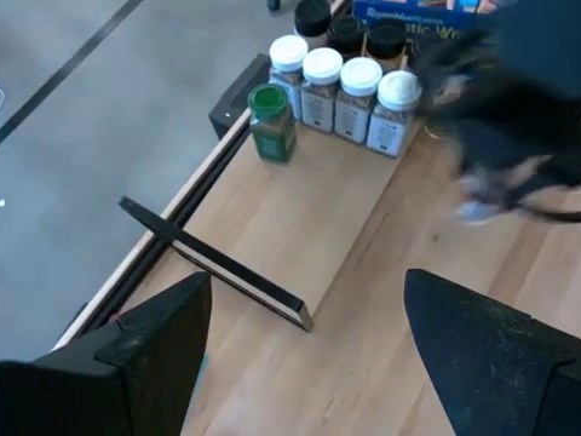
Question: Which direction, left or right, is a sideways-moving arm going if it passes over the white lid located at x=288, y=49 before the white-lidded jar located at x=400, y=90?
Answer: right

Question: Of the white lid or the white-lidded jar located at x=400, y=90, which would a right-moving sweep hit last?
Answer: the white-lidded jar

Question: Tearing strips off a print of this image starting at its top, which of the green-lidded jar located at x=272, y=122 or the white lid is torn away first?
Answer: the white lid

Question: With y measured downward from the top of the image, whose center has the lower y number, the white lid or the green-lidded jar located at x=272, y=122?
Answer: the white lid

